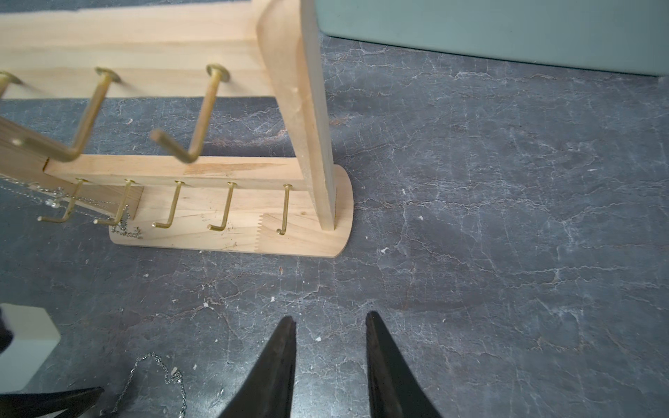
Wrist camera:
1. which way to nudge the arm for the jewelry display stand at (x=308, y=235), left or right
Easy: left.
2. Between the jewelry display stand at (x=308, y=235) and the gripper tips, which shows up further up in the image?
In the image, the jewelry display stand at (x=308, y=235) appears further up.
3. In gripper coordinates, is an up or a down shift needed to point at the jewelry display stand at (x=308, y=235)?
Go down.
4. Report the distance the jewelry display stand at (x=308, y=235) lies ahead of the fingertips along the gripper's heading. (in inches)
Around 5.1 inches forward.
